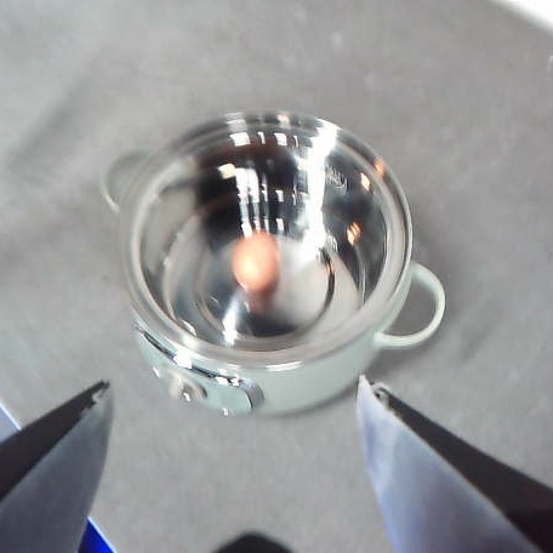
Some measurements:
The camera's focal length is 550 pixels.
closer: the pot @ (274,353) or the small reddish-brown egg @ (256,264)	pot
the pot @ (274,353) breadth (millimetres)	230
